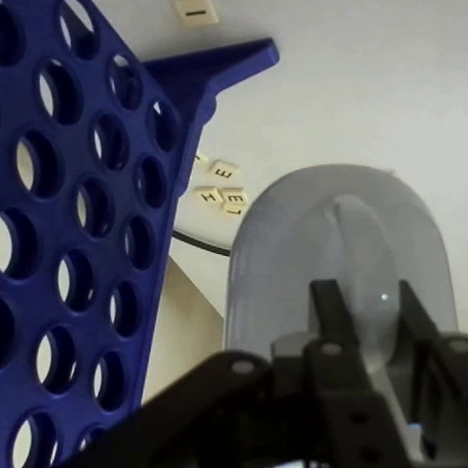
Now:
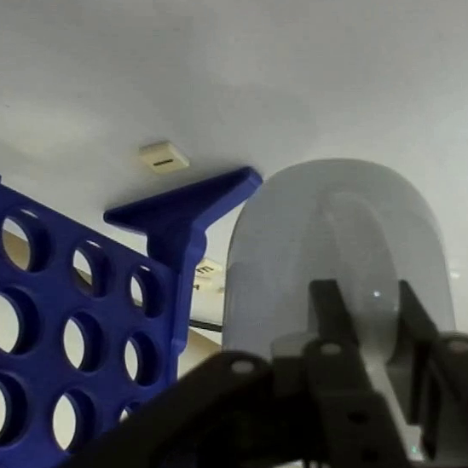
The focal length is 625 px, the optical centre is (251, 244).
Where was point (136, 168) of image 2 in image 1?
[168, 15]
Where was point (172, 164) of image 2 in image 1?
[203, 16]
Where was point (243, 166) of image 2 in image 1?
[266, 37]
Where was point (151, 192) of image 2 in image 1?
[172, 51]
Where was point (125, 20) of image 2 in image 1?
out of view
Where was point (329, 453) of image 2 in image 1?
on the gripper
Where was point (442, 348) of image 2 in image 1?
on the gripper
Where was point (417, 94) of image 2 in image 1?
out of view
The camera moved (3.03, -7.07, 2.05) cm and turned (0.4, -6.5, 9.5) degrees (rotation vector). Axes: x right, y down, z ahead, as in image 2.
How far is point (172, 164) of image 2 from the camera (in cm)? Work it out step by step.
In image 1: (203, 16)
Lens distortion: small
With the camera's turn undone = (203, 16) rotated by (-0.4, 6.5, -9.5) degrees = (237, 27)
Parallax in y = 27 - 164 = -137 px
Pixels from centre = 27 - 244 = -217 px
Depth = (focal length × move down - pixels from centre × move ahead) / parallax = (625 × (-7.07) - (-217) × 2.05) / (-137) = (-4418.75 - (-444.85)) / (-137) = -3973.9 / (-137) = 29.0 cm
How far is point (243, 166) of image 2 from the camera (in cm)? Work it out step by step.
In image 1: (266, 37)
Lens distortion: small
With the camera's turn undone = (266, 37) rotated by (-0.4, 6.5, -9.5) degrees = (303, 35)
Parallax in y = 35 - 166 = -131 px
Pixels from centre = 35 - 244 = -209 px
Depth = (focal length × move down - pixels from centre × move ahead) / parallax = (625 × (-7.07) - (-209) × 2.05) / (-131) = (-4418.75 - (-428.45)) / (-131) = -3990.3 / (-131) = 30.5 cm
